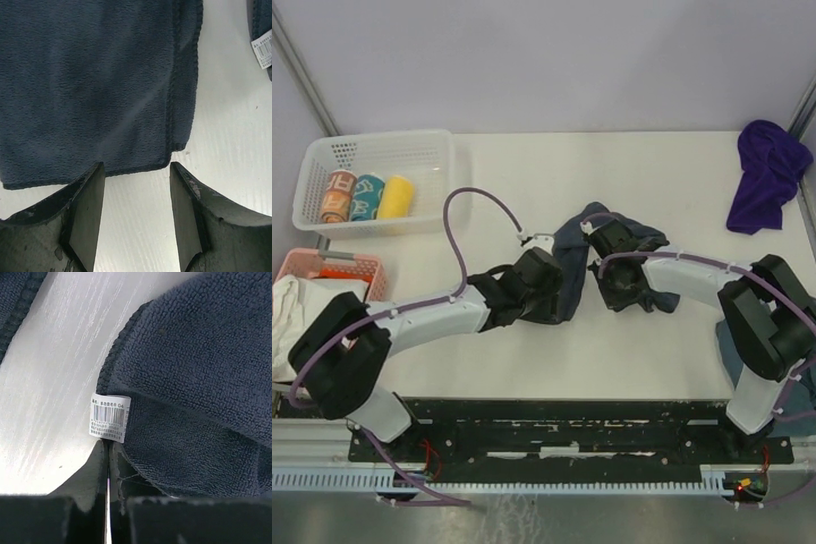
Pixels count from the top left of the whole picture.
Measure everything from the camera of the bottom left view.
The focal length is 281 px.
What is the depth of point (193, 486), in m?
0.147
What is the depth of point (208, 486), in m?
0.145
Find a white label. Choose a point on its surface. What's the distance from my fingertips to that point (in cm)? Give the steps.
Where the fingertips would meet: at (108, 445), depth ≈ 15.0 cm
White label: at (109, 414), depth ≈ 13.6 cm
Forward = object depth - fingertip depth = 13.6 - 15.0 = -1.4 cm
Right of the fingertips ≈ 0.1 cm
Down from the fingertips ≈ -1.6 cm
Total distance = √(forward² + right² + down²) = √((-1.4)² + 0.1² + (-1.6)²) = 2.1 cm
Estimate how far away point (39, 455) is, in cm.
15.5
